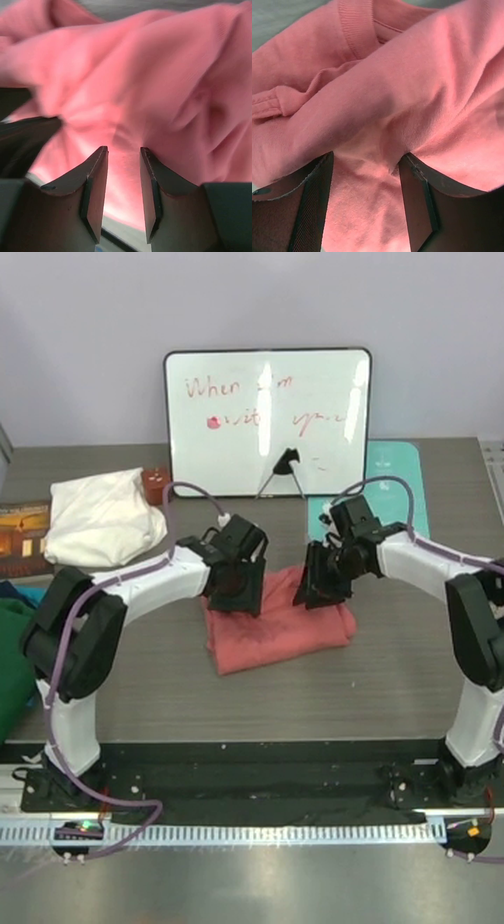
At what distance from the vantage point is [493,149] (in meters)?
0.168

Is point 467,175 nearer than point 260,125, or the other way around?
point 260,125

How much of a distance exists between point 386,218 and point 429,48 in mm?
147

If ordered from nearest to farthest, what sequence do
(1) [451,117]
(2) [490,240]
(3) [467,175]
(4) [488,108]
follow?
(2) [490,240], (1) [451,117], (4) [488,108], (3) [467,175]

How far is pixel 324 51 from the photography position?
12.8 centimetres

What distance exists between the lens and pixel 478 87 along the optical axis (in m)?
0.135

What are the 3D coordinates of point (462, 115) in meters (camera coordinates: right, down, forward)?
(0.061, -0.007, 0.149)

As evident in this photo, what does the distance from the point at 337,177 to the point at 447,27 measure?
119 mm

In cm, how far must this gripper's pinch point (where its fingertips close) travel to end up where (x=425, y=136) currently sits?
4.3

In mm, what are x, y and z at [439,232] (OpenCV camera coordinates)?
(20, 36, 69)

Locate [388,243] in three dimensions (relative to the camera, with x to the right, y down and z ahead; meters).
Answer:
(0.010, 0.114, 0.198)

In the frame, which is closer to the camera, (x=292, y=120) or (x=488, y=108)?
(x=292, y=120)

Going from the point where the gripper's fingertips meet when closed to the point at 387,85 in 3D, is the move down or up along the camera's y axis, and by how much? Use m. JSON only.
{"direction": "up", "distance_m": 0.041}

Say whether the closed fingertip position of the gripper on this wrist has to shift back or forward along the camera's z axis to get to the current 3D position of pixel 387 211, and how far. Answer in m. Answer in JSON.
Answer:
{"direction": "forward", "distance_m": 0.034}

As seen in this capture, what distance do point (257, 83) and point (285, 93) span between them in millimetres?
22

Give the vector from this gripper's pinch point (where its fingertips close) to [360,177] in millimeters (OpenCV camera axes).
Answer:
(-7, 21, 11)

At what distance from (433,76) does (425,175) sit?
55 mm

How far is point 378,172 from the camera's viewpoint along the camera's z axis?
16.3cm

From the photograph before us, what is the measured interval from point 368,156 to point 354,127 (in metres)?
0.038

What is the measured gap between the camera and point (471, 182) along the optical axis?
188mm

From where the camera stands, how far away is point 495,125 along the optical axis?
0.164 metres

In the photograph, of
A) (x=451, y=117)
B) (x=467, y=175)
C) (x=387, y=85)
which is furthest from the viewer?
(x=467, y=175)

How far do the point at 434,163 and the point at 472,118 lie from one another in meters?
0.044

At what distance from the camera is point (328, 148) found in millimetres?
120

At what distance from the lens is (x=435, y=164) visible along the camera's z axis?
15.9cm

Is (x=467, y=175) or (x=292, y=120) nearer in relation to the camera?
(x=292, y=120)

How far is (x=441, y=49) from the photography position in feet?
0.372
